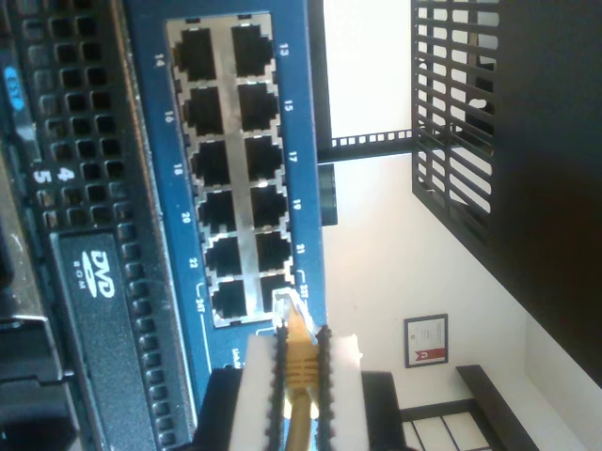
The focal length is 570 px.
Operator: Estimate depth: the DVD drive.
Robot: 150 mm
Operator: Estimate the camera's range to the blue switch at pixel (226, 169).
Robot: 155 mm
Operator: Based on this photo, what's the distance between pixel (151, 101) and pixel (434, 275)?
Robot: 3228 mm
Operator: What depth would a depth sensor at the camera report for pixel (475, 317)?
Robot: 3554 mm
